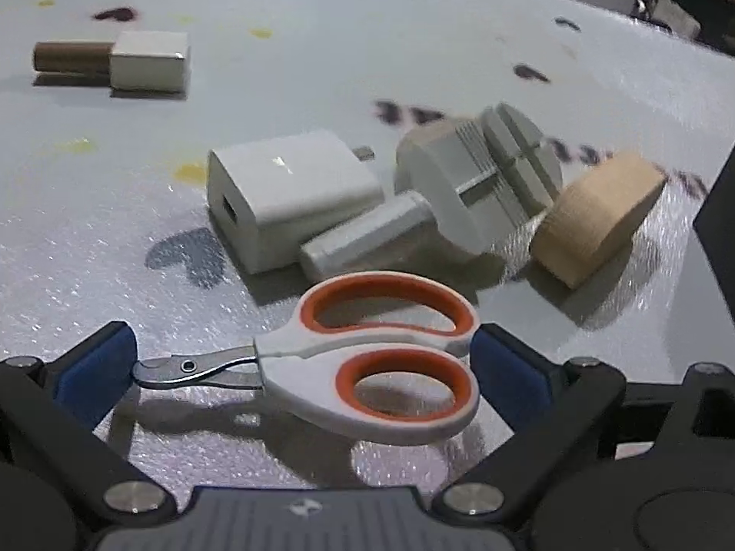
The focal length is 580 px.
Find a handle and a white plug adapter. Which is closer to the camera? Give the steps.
Handle: pixel (315, 386), depth ≈ 13.1 cm
White plug adapter: pixel (273, 192), depth ≈ 18.7 cm
Comparison: 13.1 < 18.7
Closer: handle
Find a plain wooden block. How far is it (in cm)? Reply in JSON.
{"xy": [597, 213], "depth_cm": 19.0}
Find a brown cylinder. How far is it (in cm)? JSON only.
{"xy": [51, 57], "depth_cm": 27.0}
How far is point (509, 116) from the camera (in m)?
0.21
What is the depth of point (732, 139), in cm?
36.1
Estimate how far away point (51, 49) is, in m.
0.27
